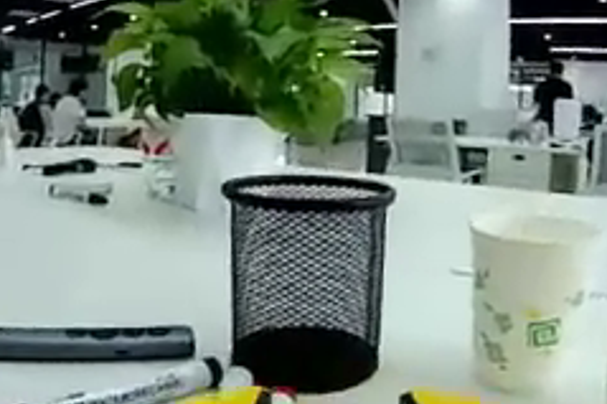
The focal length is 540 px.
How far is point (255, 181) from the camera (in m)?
0.301
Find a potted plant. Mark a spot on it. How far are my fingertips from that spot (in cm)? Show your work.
Where the fingertips would meet: pixel (359, 370), depth ≈ 12.8 cm
Potted plant: pixel (245, 67), depth ≈ 64.5 cm
Ahead = object depth − fingertip depth = 64.5 − 12.8 = 51.7 cm
Right of the fingertips ≈ -9.6 cm
Down from the fingertips ≈ -15.9 cm
Distance = √(ahead² + right² + down²) = √(51.7² + (-9.6)² + (-15.9)²) = 54.9 cm
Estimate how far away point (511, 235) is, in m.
0.273
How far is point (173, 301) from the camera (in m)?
0.368
